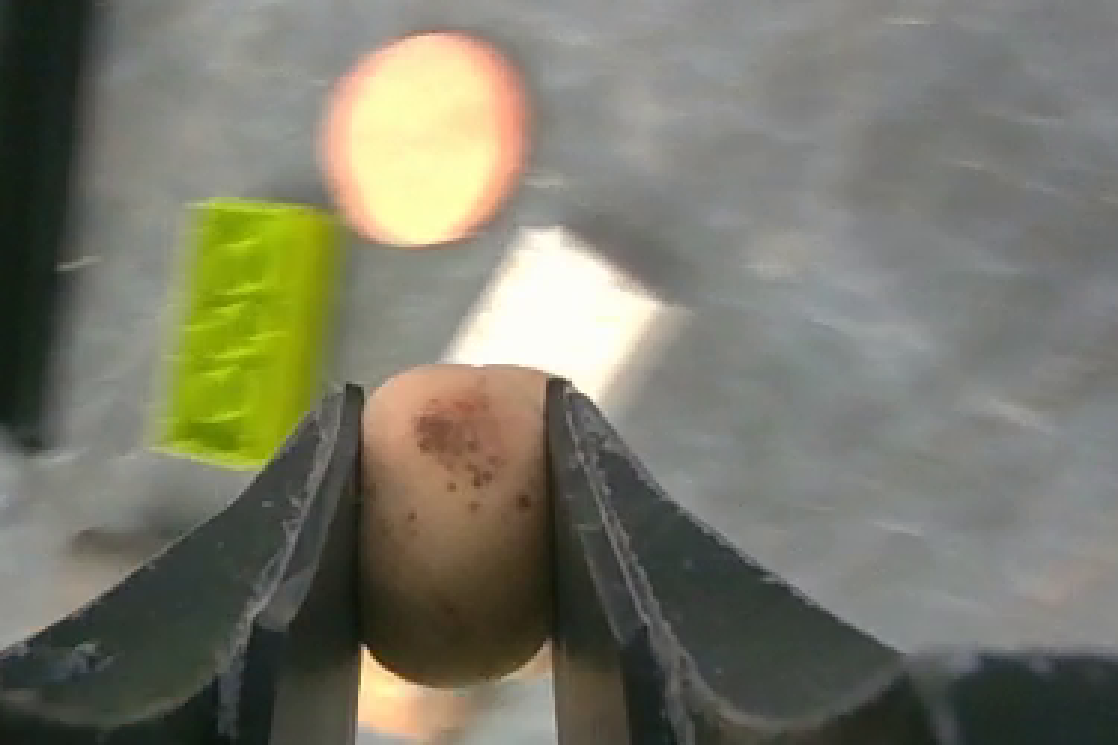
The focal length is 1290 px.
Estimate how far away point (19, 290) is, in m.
0.364
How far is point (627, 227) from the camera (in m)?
0.291
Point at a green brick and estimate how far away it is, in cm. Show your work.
Pixel: (260, 245)
Edge pixels: (228, 466), (268, 204)
Size in the image = √((268 - 228)² + (466 - 204)²) = 265 px
Physical size ≈ 6.6 cm
Distance from the camera = focal length × physical size / size in the image = 1290 × 6.6 / 265 = 32.1 cm
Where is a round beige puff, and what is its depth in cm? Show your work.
Pixel: (454, 418)
Edge pixels: (456, 365), (456, 686)
Size in the image = 686 - 365 = 321 px
Physical size ≈ 3.2 cm
Distance from the camera = focal length × physical size / size in the image = 1290 × 3.2 / 321 = 12.9 cm
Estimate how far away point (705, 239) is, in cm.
28.2
